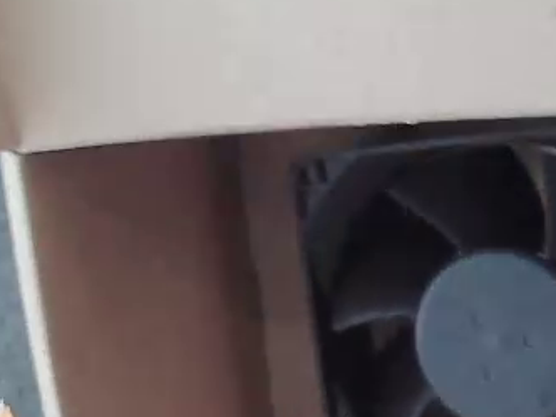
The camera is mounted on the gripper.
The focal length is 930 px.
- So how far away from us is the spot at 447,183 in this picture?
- Estimated at 8 inches.
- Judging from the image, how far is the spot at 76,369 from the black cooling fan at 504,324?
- Estimated: 4 inches.
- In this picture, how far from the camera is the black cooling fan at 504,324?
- I'd say 8 inches.
